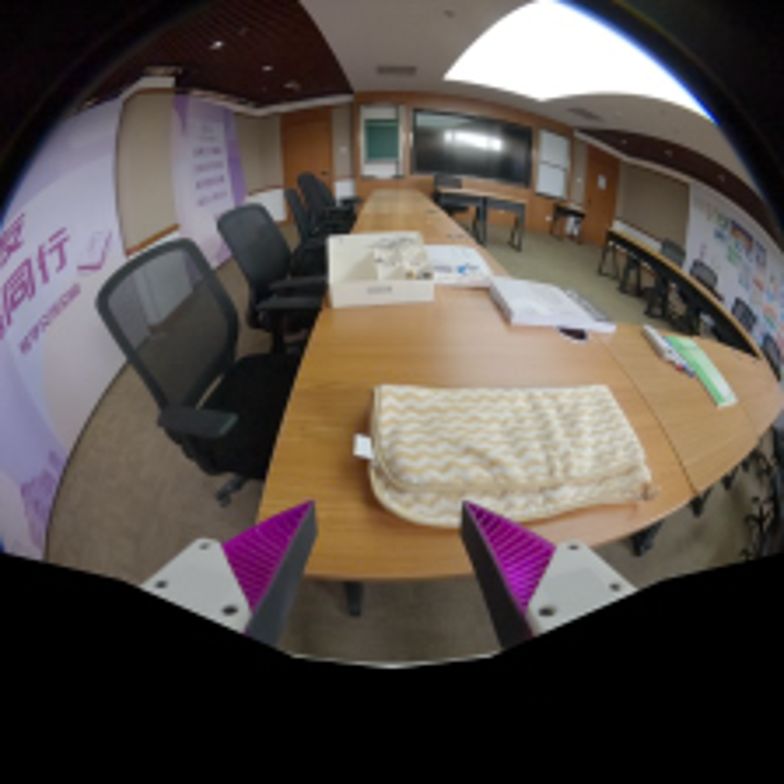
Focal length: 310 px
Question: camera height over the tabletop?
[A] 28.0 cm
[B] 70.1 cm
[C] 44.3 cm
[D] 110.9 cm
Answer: A

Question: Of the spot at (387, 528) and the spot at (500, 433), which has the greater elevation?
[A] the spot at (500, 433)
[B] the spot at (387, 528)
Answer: A

